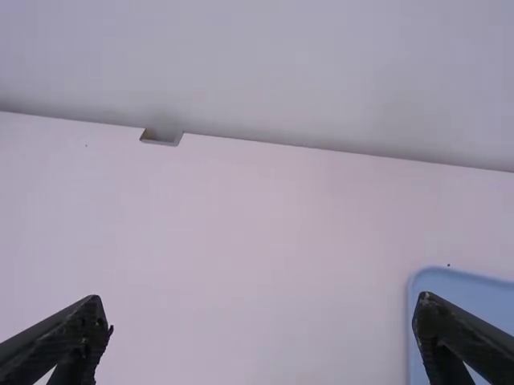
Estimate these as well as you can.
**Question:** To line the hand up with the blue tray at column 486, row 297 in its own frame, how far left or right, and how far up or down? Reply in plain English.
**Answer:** To center the blue tray at column 486, row 297 on the tool axis, the gripper moves 24.6 cm to the right and 17.3 cm down.

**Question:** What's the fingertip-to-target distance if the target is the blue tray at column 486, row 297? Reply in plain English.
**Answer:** The gap between the jaw tips and the blue tray is about 35.4 cm.

